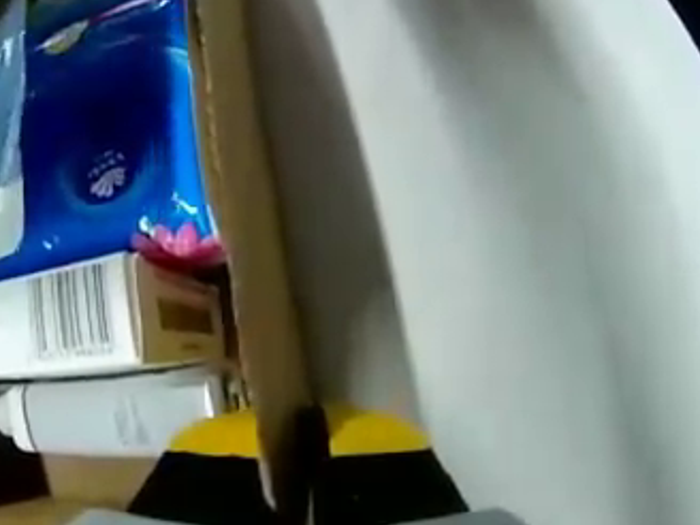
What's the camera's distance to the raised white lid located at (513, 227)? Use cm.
16.0 centimetres.

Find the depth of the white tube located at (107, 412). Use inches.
Close to 5.0 inches.

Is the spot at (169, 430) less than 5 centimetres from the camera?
no

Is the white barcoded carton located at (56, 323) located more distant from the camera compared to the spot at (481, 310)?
no

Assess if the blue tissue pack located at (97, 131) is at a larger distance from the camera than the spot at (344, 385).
no

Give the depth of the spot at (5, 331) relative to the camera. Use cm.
I'd estimate 9.8 centimetres.

